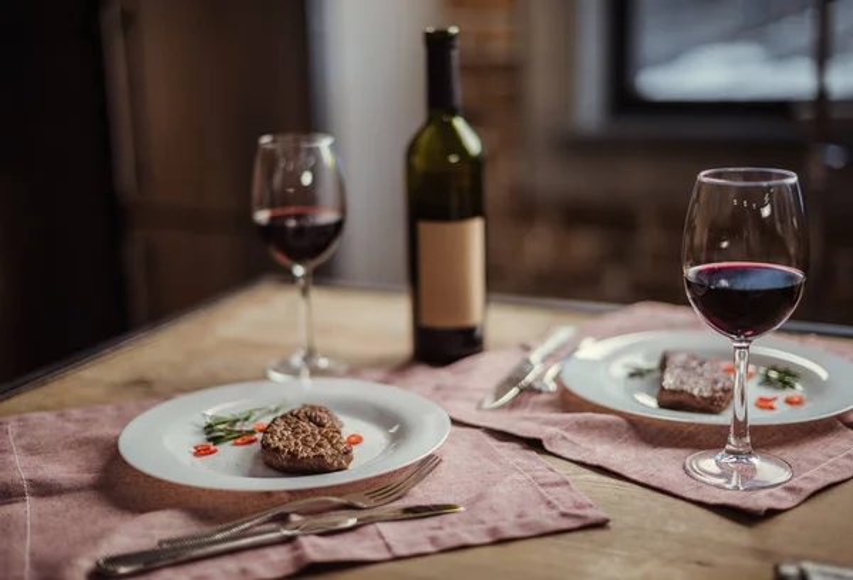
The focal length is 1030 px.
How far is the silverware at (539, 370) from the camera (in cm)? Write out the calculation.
Edges: (487, 410), (571, 326)
Physical size ~ 12.7 cm
Size in pixels = sqrt((571 - 487)**2 + (410 - 326)**2) = 119 px
Depth = focal length * physical size / size in pixels = 1030 * 12.7 / 119 = 109.9 cm
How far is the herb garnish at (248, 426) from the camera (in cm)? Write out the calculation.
Edges: (204, 418), (285, 407)
Physical size ~ 7.9 cm
Size in pixels = sqrt((285 - 204)**2 + (418 - 407)**2) = 82 px
Depth = focal length * physical size / size in pixels = 1030 * 7.9 / 82 = 99.2 cm
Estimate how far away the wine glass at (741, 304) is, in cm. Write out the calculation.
Edges: (743, 167), (743, 490)
Physical size ~ 26.7 cm
Size in pixels = 490 - 167 = 323 px
Depth = focal length * physical size / size in pixels = 1030 * 26.7 / 323 = 85.1 cm
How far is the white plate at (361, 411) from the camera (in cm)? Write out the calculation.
Edges: (117, 443), (452, 428)
Physical size ~ 31.2 cm
Size in pixels = sqrt((452 - 117)**2 + (443 - 428)**2) = 335 px
Depth = focal length * physical size / size in pixels = 1030 * 31.2 / 335 = 95.9 cm
